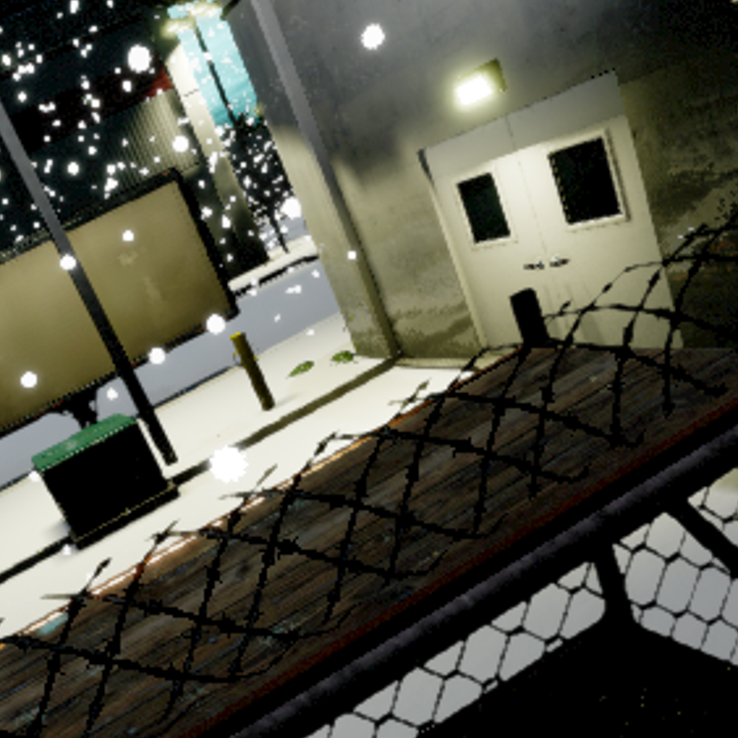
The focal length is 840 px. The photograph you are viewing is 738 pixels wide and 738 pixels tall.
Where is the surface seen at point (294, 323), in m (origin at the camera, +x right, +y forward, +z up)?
(-1.90, 21.06, 0.98)

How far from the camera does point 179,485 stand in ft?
36.1

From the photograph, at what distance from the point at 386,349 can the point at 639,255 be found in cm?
479

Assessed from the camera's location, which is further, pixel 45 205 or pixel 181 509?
pixel 45 205

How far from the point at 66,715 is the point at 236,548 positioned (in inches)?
26.7

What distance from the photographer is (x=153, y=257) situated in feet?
51.8

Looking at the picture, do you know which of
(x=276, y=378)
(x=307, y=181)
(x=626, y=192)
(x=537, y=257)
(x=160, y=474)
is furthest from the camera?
(x=276, y=378)

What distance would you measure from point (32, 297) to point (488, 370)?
44.7ft

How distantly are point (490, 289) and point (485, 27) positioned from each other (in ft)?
8.93

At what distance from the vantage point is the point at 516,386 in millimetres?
2556

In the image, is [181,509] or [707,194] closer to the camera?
[707,194]

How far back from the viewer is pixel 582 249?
880 cm

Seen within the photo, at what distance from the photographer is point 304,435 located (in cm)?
1092

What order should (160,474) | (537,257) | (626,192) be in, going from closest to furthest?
1. (626,192)
2. (537,257)
3. (160,474)

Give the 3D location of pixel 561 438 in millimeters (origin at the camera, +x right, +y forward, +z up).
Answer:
(436, 2063, -180)

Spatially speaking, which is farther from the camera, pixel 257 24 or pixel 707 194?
pixel 257 24

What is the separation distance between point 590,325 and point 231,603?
772cm

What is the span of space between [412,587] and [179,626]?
22.8 inches

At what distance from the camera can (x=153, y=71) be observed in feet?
112

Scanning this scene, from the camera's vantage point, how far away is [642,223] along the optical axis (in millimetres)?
8064

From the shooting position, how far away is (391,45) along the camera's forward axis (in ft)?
32.3

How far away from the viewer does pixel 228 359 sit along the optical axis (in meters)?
20.0

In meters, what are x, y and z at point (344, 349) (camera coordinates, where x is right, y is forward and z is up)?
(-0.47, 14.28, 0.23)
